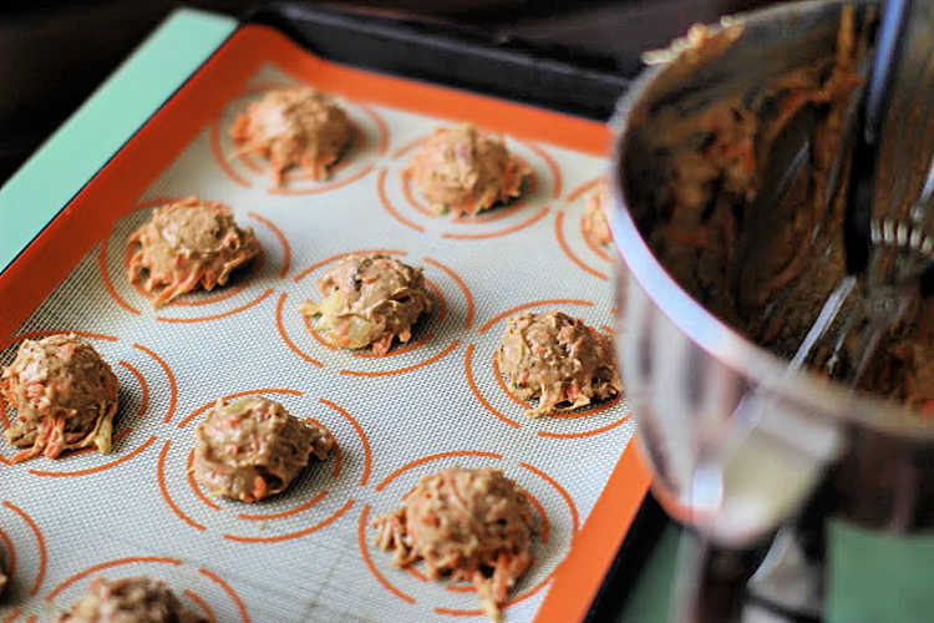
Operator: Would the raw cookie dough @ (254, 449) make it through a 70 mm-wide passage? Answer yes or no.
Robot: Yes.
Operator: Compute the depth of the raw cookie dough @ (254, 449) in camera coordinates. Measure in millimetres. Reply in plain English.
Robot: I'd say 531 mm.
